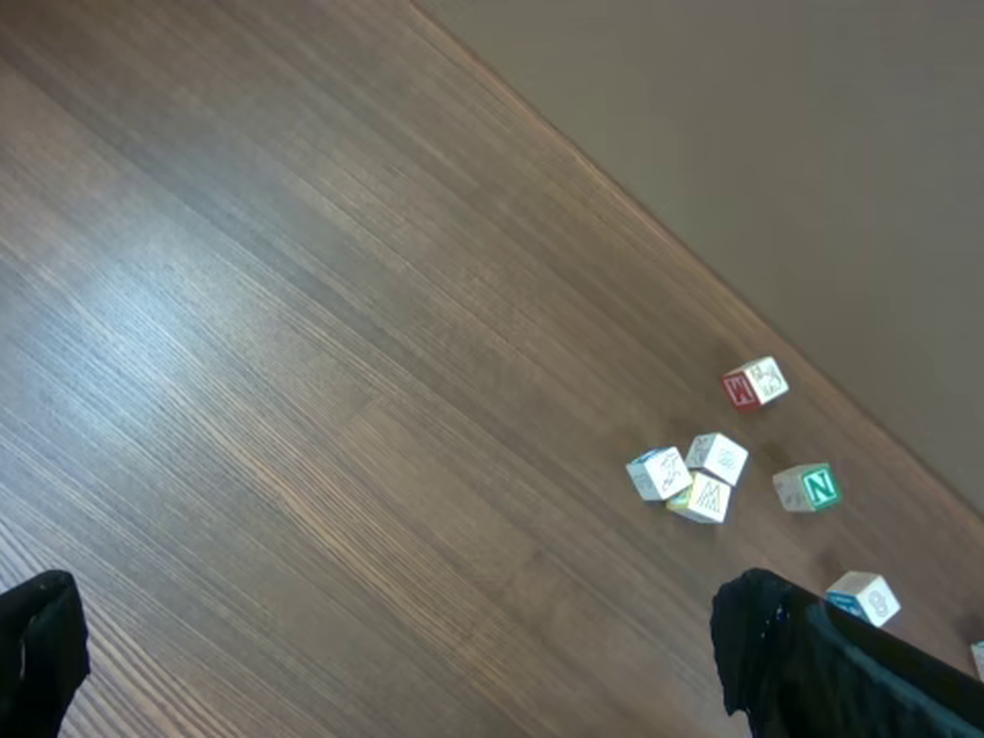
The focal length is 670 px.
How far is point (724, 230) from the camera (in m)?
0.543
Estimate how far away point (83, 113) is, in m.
0.491
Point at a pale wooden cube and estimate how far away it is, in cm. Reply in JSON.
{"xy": [857, 593], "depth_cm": 50.5}
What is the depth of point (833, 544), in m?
0.540
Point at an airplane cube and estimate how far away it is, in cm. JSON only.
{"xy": [659, 470], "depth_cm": 49.1}
